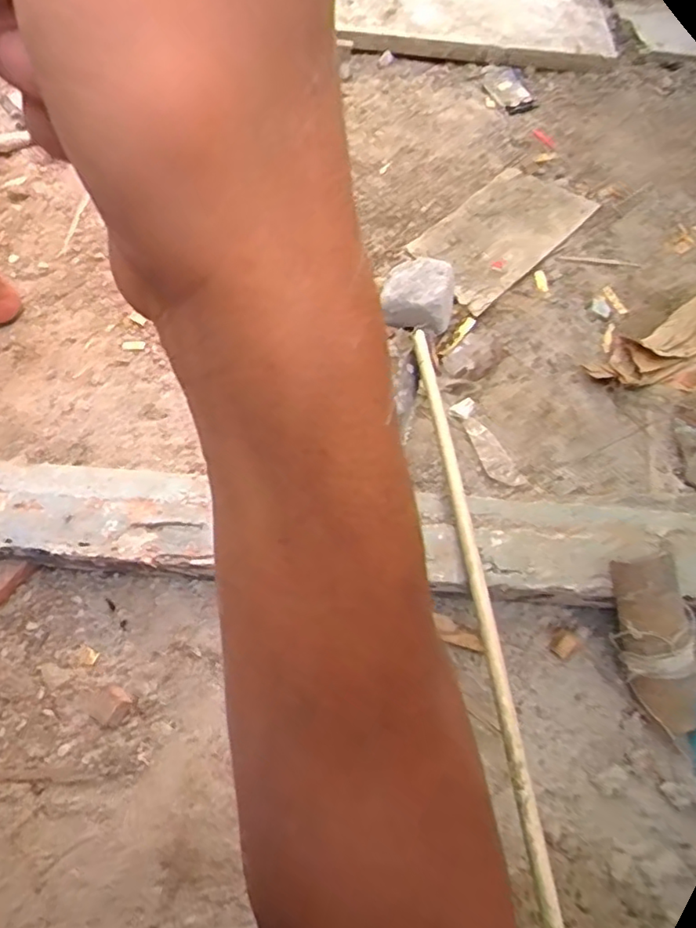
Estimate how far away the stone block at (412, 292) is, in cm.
92.5
